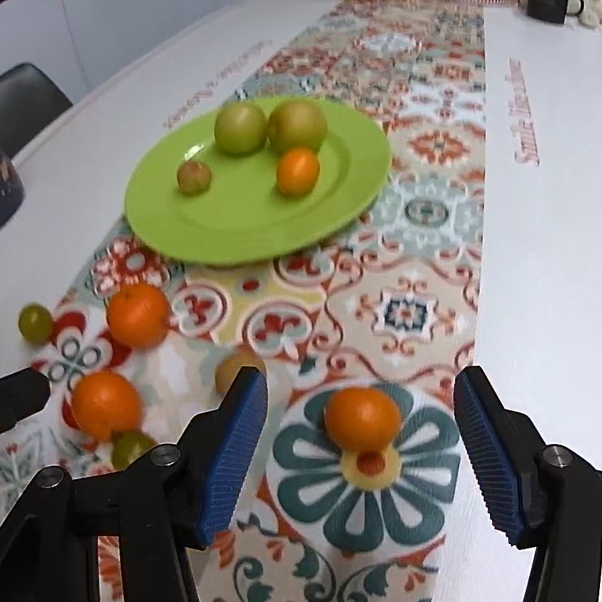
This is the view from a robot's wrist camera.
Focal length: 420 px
Q: Judging by the image, how wide do you think the orange at (363, 421) is?
A: 3.5 cm.
Q: Let me know the depth of the orange at (363, 421).
A: 17.4 cm.
